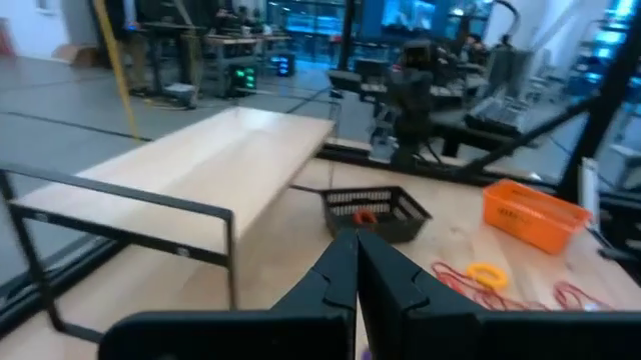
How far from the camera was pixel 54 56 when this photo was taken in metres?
4.42

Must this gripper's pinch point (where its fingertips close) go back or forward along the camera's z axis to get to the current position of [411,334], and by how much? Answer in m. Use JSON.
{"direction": "back", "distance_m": 0.053}

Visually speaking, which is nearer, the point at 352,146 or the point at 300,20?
the point at 352,146

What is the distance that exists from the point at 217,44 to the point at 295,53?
3.197 feet

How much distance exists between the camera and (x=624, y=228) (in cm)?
71.4

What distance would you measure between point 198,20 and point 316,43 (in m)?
1.43

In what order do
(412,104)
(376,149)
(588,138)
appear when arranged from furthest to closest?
(376,149) > (588,138) > (412,104)

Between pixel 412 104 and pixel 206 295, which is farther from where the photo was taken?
pixel 412 104

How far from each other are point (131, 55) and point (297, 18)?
6.445 feet

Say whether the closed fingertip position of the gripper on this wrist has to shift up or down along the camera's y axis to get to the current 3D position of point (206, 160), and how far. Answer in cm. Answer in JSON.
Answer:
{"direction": "up", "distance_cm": 4.6}

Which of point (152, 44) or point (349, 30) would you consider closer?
point (349, 30)

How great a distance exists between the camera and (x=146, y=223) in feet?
0.85

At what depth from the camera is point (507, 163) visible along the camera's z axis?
899 mm

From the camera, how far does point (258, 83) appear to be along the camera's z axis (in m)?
4.32

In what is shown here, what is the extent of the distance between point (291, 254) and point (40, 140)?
3.05 metres

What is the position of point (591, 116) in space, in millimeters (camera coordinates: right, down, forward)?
(542, -136, 648)

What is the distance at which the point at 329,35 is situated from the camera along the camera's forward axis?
4.11 meters

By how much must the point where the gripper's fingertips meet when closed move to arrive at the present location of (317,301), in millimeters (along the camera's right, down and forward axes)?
(-11, 3, -49)

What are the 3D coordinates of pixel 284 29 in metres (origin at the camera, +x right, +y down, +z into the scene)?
(-0.484, -1.962, 4.107)

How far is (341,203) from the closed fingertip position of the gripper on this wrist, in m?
0.45

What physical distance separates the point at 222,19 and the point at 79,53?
7.275 feet

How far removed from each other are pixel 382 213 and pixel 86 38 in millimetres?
5531

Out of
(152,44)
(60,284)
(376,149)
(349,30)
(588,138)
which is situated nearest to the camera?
(60,284)

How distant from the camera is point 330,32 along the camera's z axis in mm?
4094

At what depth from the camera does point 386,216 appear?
57.9 centimetres

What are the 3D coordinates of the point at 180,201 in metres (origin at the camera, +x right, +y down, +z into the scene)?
(-0.101, 0.013, 0.229)

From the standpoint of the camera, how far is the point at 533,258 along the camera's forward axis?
0.52 meters
